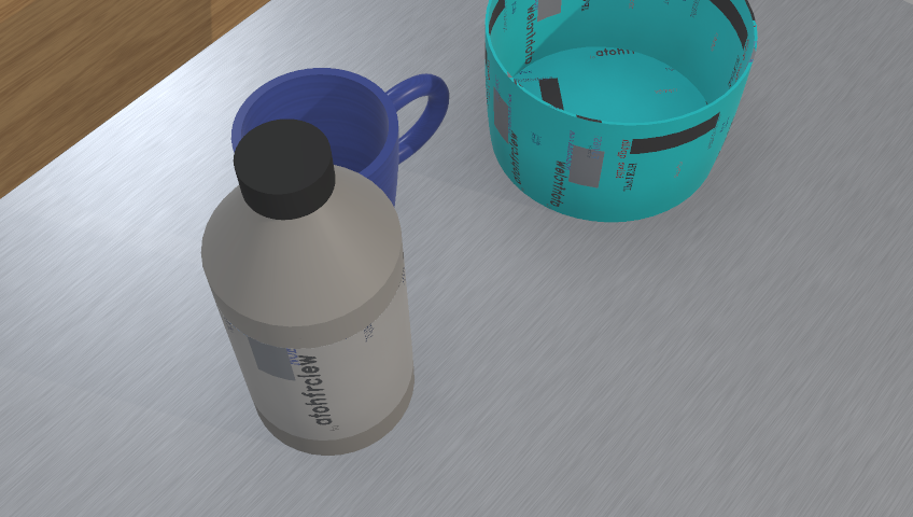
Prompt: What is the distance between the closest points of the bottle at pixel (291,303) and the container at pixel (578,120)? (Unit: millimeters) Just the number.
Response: 92

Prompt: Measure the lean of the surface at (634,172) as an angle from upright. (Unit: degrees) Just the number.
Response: 2

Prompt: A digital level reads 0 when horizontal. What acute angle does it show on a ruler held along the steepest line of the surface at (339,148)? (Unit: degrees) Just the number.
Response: 83

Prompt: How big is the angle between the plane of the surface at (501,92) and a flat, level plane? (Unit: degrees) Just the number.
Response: 89

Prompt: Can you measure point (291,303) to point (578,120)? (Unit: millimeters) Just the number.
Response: 157

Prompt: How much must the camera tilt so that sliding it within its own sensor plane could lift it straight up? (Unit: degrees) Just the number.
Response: 56

